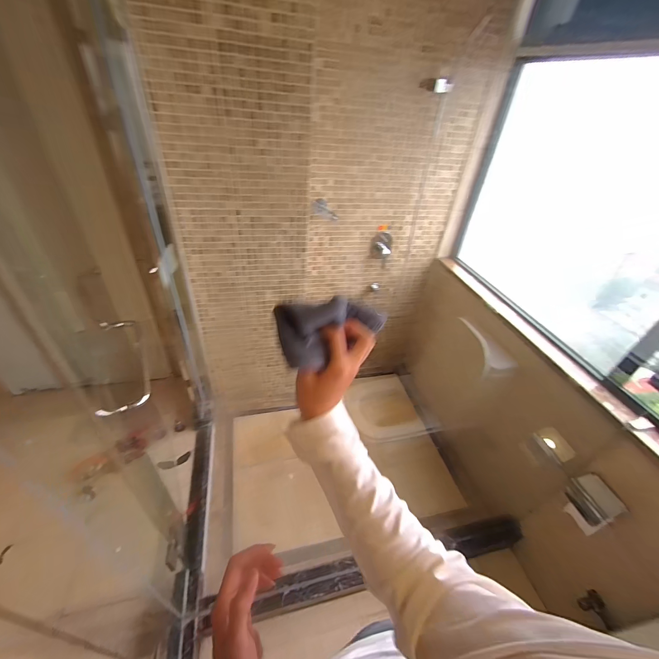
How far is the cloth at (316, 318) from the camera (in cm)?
36.3
